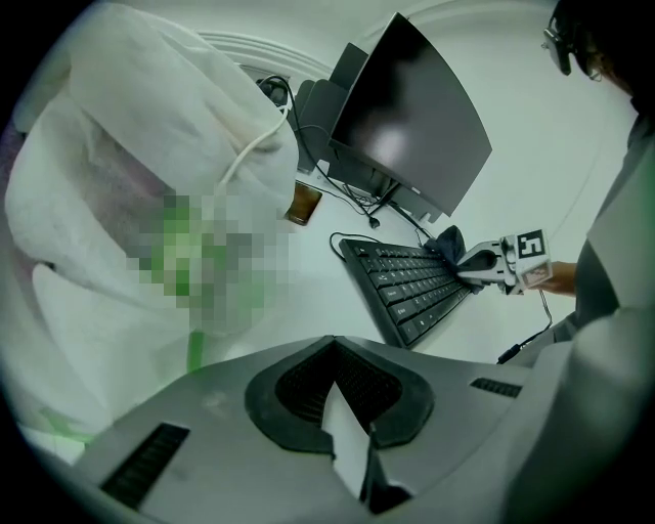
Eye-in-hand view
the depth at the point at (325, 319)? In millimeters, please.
125 mm

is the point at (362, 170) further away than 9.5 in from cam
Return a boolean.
True

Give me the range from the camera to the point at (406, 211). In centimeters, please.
61.7 cm

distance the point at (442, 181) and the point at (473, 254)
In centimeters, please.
29.9 cm

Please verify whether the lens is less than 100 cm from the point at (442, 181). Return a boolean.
True

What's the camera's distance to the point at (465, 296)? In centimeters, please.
24.2 cm

